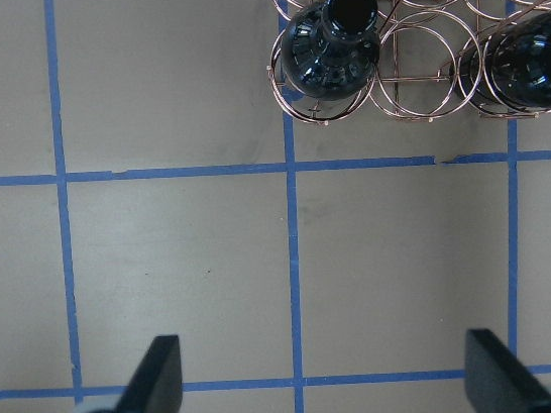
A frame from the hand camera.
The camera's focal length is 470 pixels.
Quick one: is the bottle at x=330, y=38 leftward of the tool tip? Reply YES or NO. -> NO.
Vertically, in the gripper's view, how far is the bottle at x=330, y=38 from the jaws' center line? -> Up: 12.0 centimetres.
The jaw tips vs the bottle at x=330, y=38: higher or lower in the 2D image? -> Lower.
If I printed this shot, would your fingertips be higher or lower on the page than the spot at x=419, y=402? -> Higher.
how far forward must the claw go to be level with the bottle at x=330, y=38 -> Roughly 10.0 centimetres.
